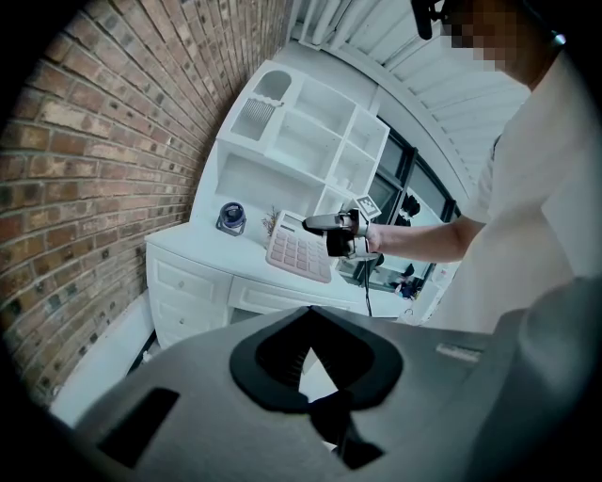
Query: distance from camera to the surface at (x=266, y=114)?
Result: roughly 68.8cm
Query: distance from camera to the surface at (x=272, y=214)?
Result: roughly 106.2cm
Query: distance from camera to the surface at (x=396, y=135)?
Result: roughly 154.8cm
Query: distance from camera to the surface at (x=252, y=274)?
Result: roughly 52.5cm
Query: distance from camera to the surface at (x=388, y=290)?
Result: roughly 220.9cm
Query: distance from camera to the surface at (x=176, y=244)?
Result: roughly 45.7cm
